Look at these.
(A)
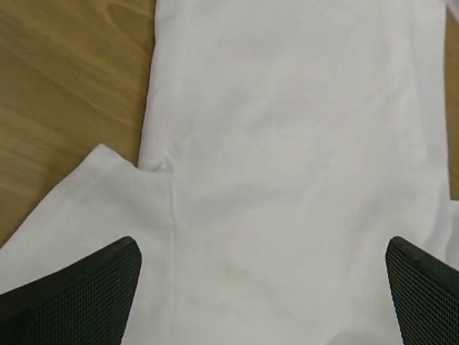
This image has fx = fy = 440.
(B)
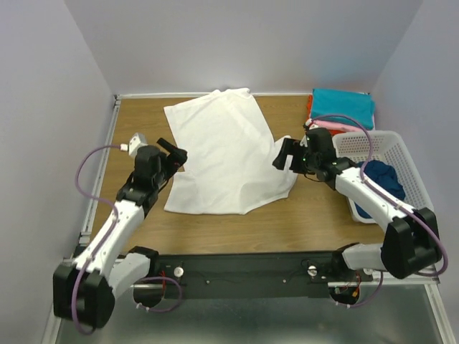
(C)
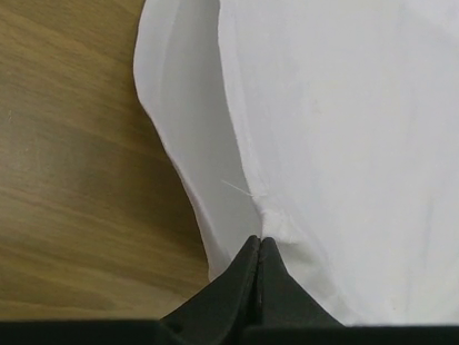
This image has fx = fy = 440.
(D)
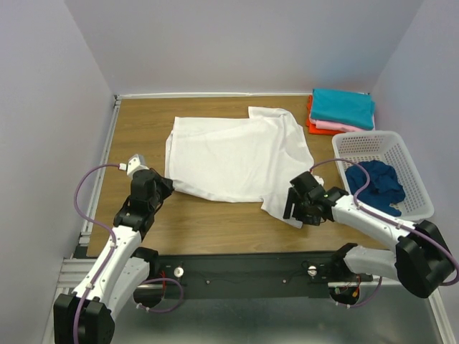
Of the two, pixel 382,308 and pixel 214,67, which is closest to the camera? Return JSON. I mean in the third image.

{"answer": "pixel 214,67"}

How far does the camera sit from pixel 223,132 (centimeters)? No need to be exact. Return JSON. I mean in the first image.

{"answer_cm": 34}

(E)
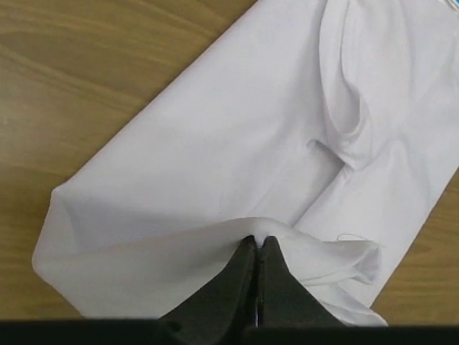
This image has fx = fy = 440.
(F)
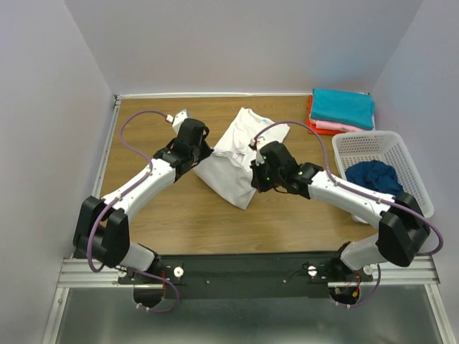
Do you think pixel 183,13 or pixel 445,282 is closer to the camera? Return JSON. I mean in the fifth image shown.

{"answer": "pixel 183,13"}

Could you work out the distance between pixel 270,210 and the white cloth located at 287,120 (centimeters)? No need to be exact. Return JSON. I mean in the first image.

{"answer_cm": 8}

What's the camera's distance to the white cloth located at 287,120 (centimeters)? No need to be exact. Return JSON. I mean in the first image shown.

{"answer_cm": 38}

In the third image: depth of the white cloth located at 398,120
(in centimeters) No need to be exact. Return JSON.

{"answer_cm": 33}

